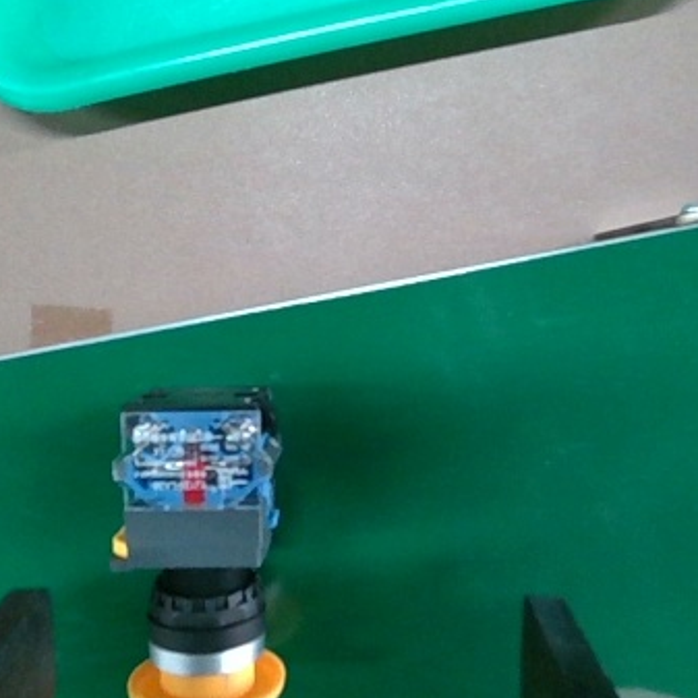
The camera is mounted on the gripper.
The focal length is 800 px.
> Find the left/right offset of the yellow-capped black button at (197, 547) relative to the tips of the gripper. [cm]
2 cm to the left.
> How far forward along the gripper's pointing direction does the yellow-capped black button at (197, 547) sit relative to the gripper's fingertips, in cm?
1 cm.
